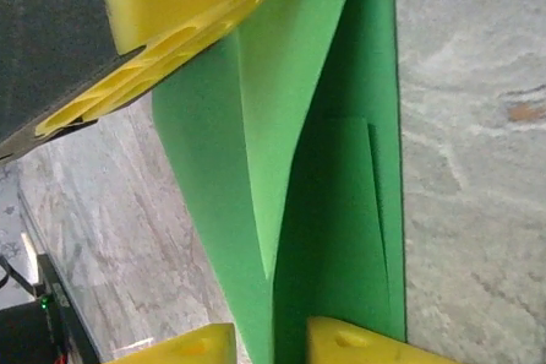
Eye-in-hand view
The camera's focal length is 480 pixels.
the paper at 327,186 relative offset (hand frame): right by 1 cm, up by 3 cm and forward by 1 cm
